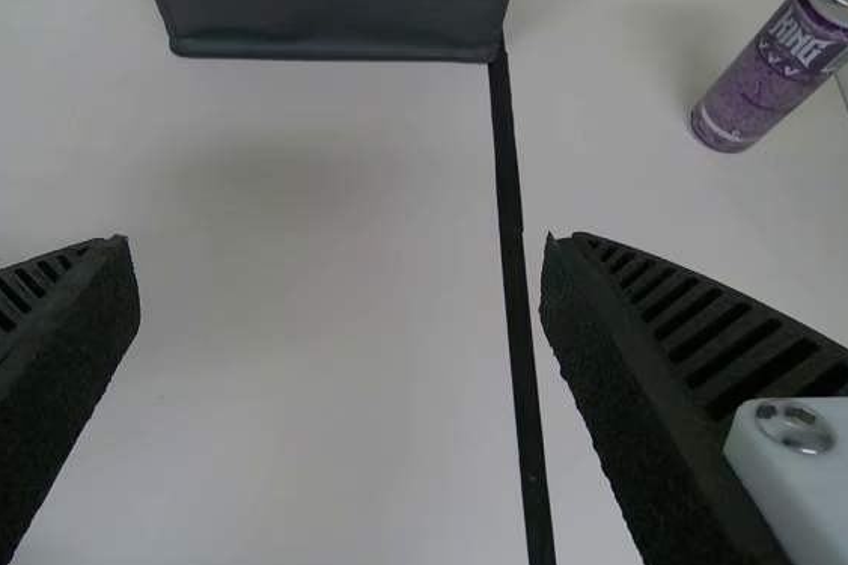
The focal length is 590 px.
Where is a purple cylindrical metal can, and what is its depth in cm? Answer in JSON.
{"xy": [811, 36], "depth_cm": 37.8}
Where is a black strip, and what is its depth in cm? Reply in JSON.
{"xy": [539, 537], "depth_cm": 37.9}
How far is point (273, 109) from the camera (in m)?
0.513
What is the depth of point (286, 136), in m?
0.503
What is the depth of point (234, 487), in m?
0.389
